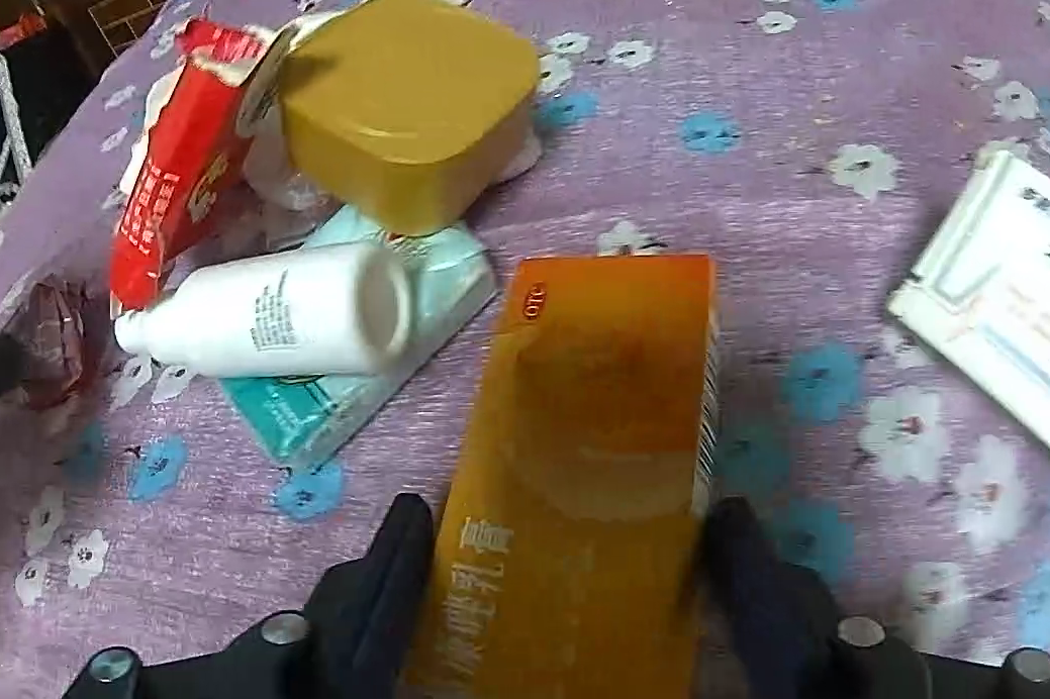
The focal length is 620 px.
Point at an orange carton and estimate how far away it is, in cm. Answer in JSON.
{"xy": [559, 614], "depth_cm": 9.4}
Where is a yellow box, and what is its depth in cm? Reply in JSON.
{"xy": [407, 99], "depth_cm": 14.5}
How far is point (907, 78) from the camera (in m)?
0.202
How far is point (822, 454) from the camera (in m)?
0.130
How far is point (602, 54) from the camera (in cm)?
23.3
